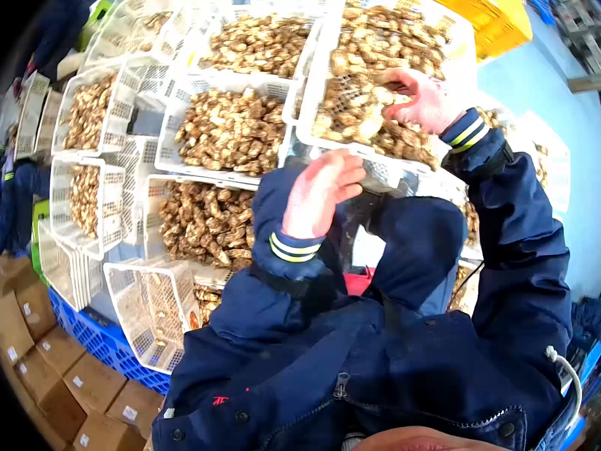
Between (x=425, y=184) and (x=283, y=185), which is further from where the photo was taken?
(x=425, y=184)

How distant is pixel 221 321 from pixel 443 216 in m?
0.426

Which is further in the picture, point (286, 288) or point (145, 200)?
point (145, 200)

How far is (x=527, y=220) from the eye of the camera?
0.563 feet

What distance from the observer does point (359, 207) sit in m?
0.888

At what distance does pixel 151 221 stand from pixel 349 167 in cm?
79.9

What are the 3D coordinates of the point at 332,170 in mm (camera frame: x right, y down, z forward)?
(39, -69, 280)

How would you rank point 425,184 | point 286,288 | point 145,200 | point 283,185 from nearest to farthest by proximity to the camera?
point 286,288, point 283,185, point 145,200, point 425,184

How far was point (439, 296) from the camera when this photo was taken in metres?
0.397

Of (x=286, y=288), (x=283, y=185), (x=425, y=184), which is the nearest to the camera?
(x=286, y=288)

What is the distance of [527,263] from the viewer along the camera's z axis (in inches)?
7.06

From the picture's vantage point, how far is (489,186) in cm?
21.0

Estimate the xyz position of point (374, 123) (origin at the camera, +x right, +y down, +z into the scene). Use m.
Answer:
(0.101, -0.143, 0.289)

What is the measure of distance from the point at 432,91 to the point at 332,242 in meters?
0.314

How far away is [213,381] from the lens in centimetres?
21.3

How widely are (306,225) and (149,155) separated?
0.765 meters

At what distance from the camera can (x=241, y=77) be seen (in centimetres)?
65.3

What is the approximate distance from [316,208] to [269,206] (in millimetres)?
127

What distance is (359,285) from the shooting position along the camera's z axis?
722mm

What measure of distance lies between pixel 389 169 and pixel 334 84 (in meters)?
0.369

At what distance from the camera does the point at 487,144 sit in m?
0.189

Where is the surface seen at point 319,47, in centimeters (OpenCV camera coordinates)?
(3.5, -44.1, 44.7)

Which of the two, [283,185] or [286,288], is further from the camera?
[283,185]
